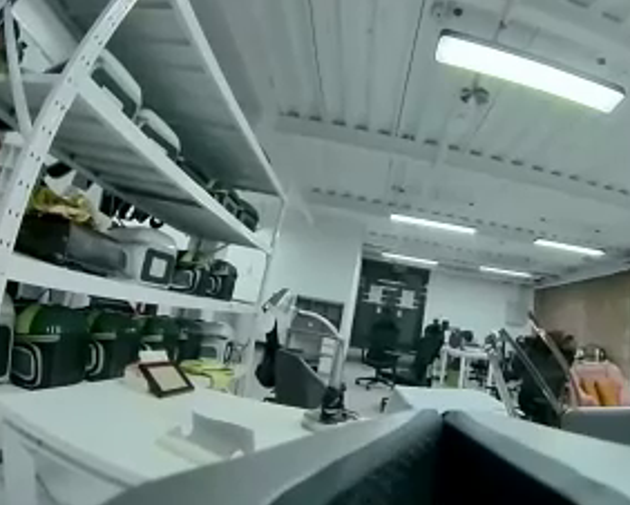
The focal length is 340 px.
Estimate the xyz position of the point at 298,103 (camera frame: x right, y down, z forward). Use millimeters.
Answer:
(-212, -1394, 3150)

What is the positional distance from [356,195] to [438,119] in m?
2.33

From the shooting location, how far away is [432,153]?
3.10 metres

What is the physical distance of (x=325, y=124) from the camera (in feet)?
10.79

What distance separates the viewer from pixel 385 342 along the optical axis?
471.7 cm

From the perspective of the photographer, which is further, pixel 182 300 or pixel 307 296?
pixel 307 296

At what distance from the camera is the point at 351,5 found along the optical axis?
6.136 ft

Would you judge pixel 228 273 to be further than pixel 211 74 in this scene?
Yes

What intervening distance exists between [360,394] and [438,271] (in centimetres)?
207.3

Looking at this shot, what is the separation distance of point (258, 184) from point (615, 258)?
15.479 ft

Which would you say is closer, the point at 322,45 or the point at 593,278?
the point at 322,45

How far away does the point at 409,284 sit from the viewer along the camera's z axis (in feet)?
15.69

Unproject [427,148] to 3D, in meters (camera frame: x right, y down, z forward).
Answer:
(1.066, -1.043, 3.113)

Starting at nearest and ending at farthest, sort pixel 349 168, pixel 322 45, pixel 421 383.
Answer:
pixel 322 45 < pixel 421 383 < pixel 349 168

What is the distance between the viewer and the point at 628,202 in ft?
8.81

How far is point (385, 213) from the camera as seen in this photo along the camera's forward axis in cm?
467.3

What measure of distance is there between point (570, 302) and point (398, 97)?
4152 mm

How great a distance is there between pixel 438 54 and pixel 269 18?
1292 millimetres

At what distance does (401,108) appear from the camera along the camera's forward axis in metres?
2.74

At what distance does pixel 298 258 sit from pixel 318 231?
512mm

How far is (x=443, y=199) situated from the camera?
4.29 meters

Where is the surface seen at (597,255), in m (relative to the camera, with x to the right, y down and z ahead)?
(3.884, 0.078, 3.591)

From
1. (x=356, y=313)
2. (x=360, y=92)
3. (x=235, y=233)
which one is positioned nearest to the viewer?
(x=235, y=233)
